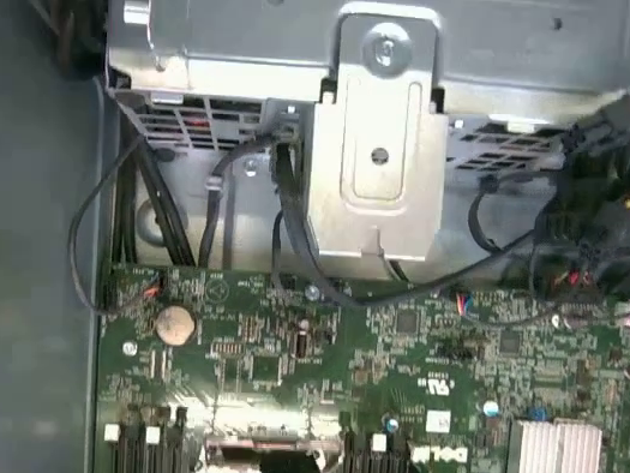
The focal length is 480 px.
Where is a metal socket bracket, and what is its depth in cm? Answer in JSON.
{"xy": [377, 151], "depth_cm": 16.9}
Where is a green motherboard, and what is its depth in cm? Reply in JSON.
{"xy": [268, 365], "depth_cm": 25.5}
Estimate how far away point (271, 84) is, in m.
0.17
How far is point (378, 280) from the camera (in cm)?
26.5
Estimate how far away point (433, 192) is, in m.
0.17
